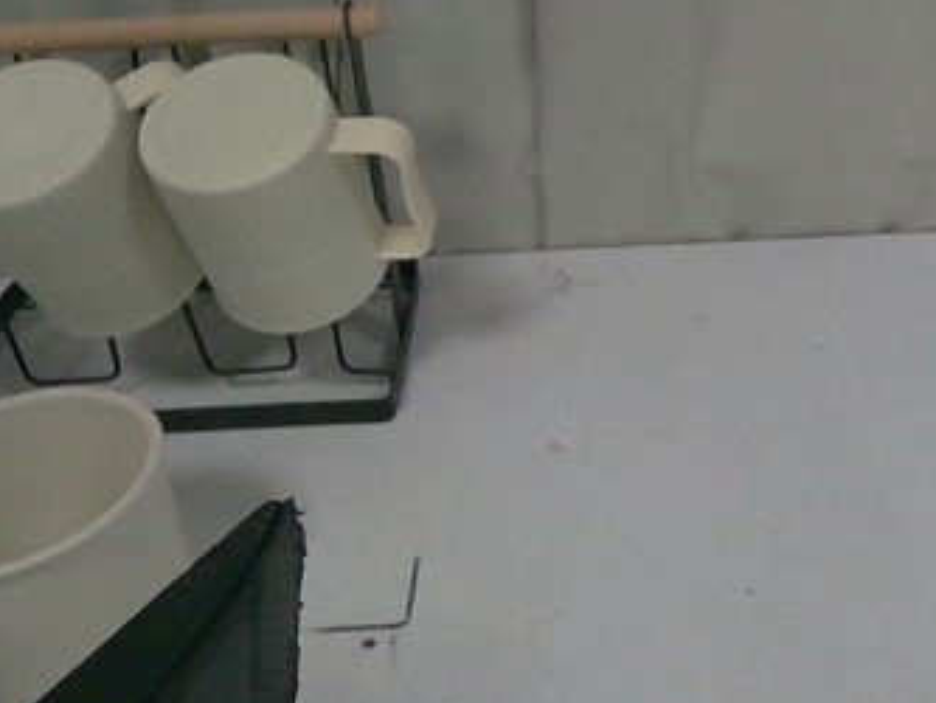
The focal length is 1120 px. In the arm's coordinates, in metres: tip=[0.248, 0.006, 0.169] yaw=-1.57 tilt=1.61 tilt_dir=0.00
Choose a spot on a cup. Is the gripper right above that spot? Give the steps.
Cup: pixel (18, 530)
Where the gripper would land: below the picture
Gap right in the picture ≈ -0.237 m
Gap up in the picture ≈ 0.237 m
Picture right, in the arm's axes = (cos(yaw), sin(yaw)) = (cos(-1.57), sin(-1.57)) = (0.001, -1.000)
Picture up, in the arm's axes = (-sin(yaw), cos(yaw)) = (1.000, 0.001)
Move = gap right × picture right + gap up × picture up = -0.237 × (0.001, -1.000) + 0.237 × (1.000, 0.001) = (0.237, 0.237) m
Target = tip + move = (0.248, 0.006) + (0.237, 0.237) = (0.485, 0.243) m
Length of the move = √(0.237² + 0.237²) = 0.335 m
Lined up (within 0.02 m)? 0.335 ≥ 0.02, so no
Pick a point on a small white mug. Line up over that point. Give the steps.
Small white mug: pixel (32, 156)
Where the gripper would land: below the picture
Gap right in the picture ≈ -0.231 m
Gap up in the picture ≈ 0.306 m
Picture right, in the arm's axes = (cos(yaw), sin(yaw)) = (cos(-1.57), sin(-1.57)) = (0.001, -1.000)
Picture up, in the arm's axes = (-sin(yaw), cos(yaw)) = (1.000, 0.001)
Move = gap right × picture right + gap up × picture up = -0.231 × (0.001, -1.000) + 0.306 × (1.000, 0.001) = (0.306, 0.231) m
Target = tip + move = (0.248, 0.006) + (0.306, 0.231) = (0.554, 0.237) m
Length of the move = √(0.306² + 0.231²) = 0.383 m
Already lined up (within 0.02 m)? 0.383 ≥ 0.02, so no
